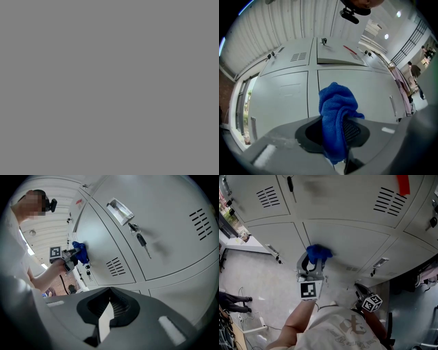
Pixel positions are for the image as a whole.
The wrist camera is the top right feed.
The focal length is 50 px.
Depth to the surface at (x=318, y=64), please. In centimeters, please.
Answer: That's 17.8 centimeters.
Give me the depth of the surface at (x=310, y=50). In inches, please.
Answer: Maybe 8.6 inches.
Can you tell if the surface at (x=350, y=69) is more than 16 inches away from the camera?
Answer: No
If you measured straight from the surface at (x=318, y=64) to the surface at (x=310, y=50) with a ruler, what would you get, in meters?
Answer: My estimate is 0.127 meters.
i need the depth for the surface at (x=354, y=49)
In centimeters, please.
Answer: 30.5 centimeters, roughly.
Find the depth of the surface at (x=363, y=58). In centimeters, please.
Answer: Around 25.4 centimeters.
